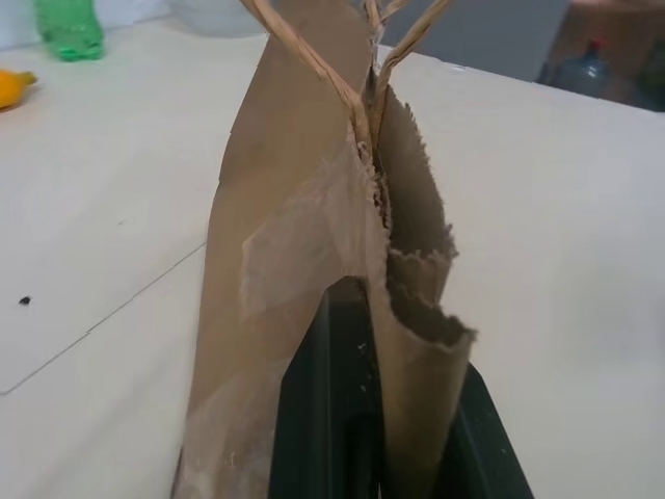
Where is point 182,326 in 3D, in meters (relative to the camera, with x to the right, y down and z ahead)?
(-0.074, 0.036, 0.205)

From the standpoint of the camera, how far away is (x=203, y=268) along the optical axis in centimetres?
23.6

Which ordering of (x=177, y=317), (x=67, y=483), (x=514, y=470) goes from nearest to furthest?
(x=514, y=470), (x=67, y=483), (x=177, y=317)

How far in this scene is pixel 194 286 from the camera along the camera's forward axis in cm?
22.6

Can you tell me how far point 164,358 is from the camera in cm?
19.2

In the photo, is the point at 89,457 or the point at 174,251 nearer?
the point at 89,457

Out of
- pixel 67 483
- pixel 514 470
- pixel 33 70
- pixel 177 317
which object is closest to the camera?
pixel 514 470

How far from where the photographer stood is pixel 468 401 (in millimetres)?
65

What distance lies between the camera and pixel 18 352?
0.621 ft

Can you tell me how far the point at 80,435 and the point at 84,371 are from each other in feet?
0.100

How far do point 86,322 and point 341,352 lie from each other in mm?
186

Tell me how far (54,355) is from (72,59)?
0.418m

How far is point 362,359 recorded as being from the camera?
0.065 m

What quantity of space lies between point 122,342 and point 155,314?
0.020m

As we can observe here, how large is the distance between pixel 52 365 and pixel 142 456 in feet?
0.217

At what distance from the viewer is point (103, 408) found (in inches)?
6.80

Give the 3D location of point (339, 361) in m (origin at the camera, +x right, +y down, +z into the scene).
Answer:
(0.001, 0.016, 0.064)

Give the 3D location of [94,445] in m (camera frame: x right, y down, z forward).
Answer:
(-0.093, 0.075, 0.161)

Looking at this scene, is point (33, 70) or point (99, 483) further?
point (33, 70)

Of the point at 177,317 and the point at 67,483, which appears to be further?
the point at 177,317

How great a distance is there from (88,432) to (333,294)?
14.7 centimetres

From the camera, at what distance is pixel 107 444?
0.162 m

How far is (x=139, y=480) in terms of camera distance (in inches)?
6.03
